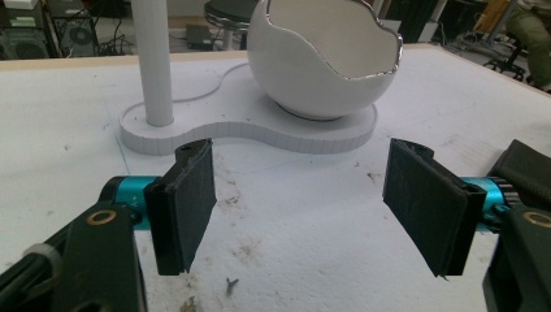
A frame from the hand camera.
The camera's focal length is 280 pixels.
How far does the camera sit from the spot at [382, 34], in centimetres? 26.5
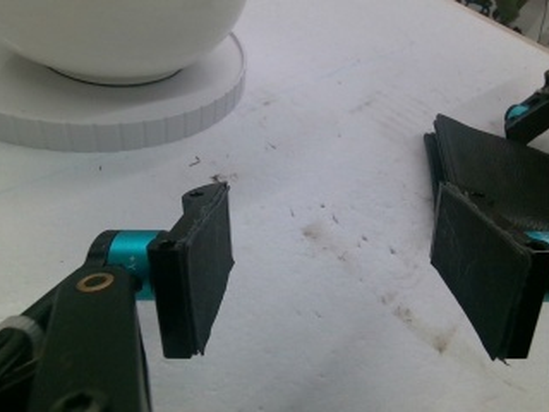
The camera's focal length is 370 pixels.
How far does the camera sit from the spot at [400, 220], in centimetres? 18.4
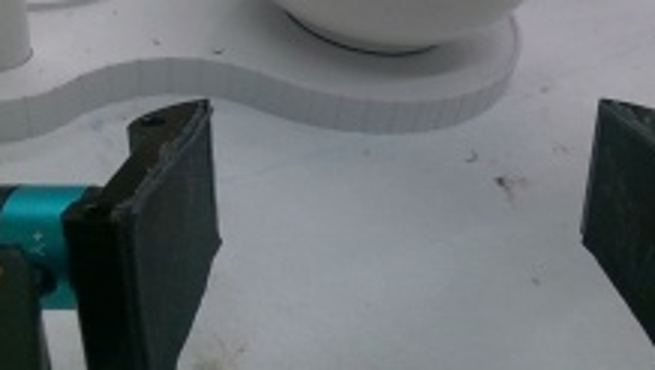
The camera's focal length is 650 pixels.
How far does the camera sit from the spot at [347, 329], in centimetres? 17.7
